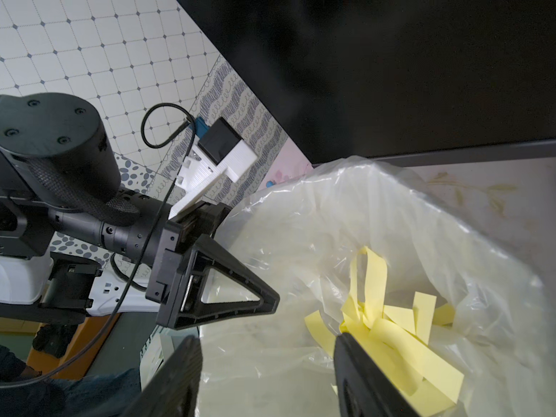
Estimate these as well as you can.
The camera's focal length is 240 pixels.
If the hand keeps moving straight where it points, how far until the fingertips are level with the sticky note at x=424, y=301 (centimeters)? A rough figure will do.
Around 8 cm
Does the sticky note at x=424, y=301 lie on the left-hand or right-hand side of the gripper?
Right
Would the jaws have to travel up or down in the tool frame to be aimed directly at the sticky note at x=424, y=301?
Down
